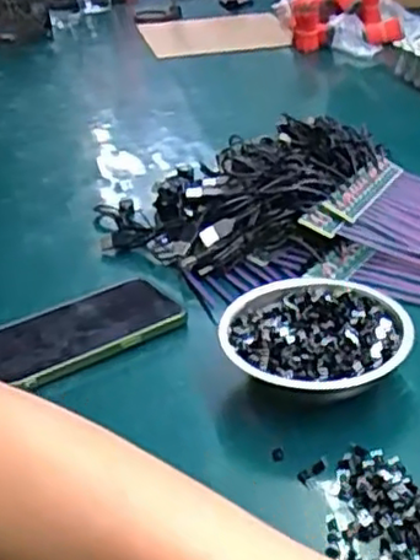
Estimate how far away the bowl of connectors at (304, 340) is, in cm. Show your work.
Endpoints: (217, 329), (412, 350)
True span ≈ 13.5 cm
Apparent span = sqrt((412 - 217)^2 + (350 - 329)^2) = 196 px
Focal length ≈ 780 px
Depth = focal length * true span / apparent span = 780 * 13.5 / 196 = 53.7 cm
